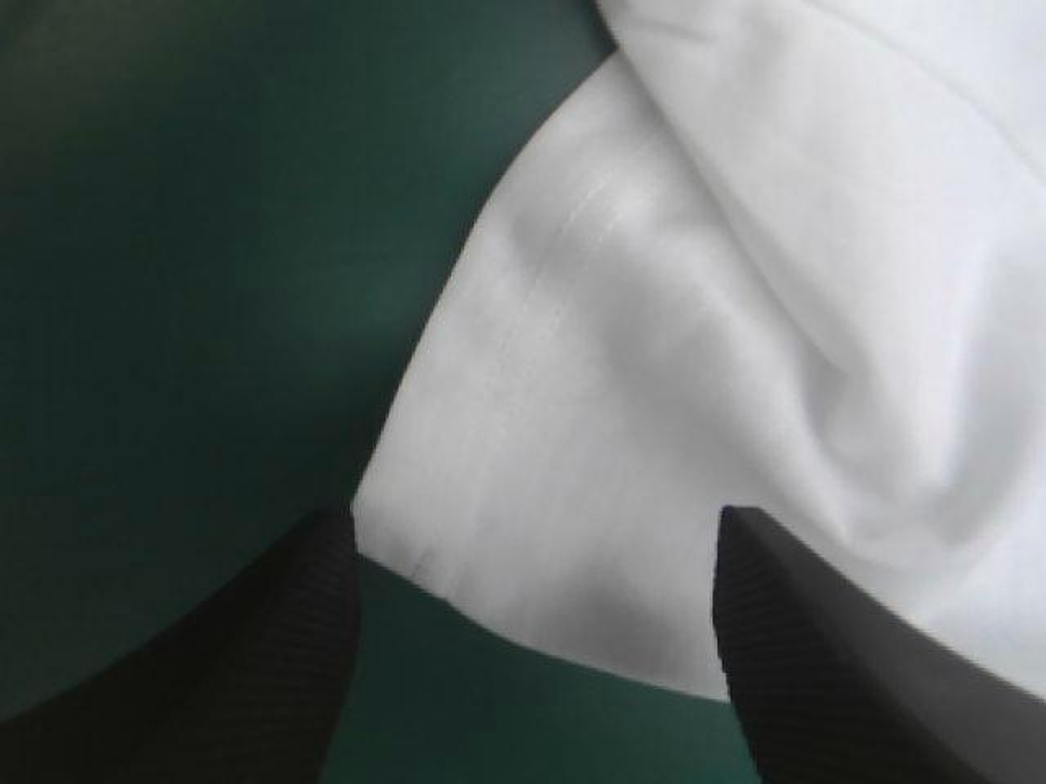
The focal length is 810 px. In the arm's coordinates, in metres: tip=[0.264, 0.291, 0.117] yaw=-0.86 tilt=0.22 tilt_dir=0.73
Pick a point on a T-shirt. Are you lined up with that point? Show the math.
T-shirt: at (654, 410)
Spot straight below the gripper: (528, 509)
Error right in the image: about 0.022 m
Error up in the image: about 0.019 m
Image right, in the arm's axes = (cos(yaw), sin(yaw)) = (cos(-0.86), sin(-0.86)) = (0.652, -0.758)
Image up, in the arm's axes = (-sin(yaw), cos(yaw)) = (0.758, 0.652)
Move = error right * image right + error up * image up = 0.022 * (0.652, -0.758) + 0.019 * (0.758, 0.652) = (0.029, -0.004) m
Target = tip + move = (0.264, 0.291) + (0.029, -0.004) = (0.293, 0.287) m
Distance to move = sqrt(0.029^2 + (-0.004)^2) = 0.029 m
Lined up (within 0.02 m)? 0.029 >= 0.02, so no
